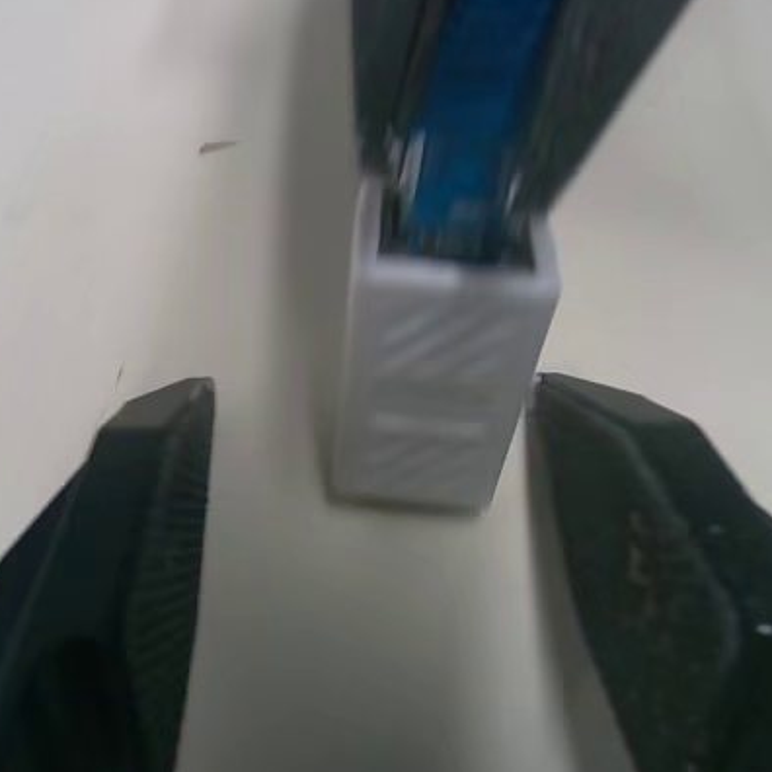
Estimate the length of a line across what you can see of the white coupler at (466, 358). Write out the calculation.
Real size ≈ 2.0 cm
Opposite edges: (344, 339), (535, 369)
Size in pixels = √((535 − 344)² + (369 − 339)²) = 193 px
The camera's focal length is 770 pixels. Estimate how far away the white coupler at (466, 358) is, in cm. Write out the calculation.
Depth = focal length × real size / size in pixels = 770 × 2.0 / 193 = 8.0 cm
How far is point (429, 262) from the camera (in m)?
0.08
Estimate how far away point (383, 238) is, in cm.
7.8
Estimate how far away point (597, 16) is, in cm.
6.0
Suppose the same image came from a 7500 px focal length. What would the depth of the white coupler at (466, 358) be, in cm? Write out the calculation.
Depth = focal length × real size / size in pixels = 7500 × 2.0 / 193 = 77.7 cm
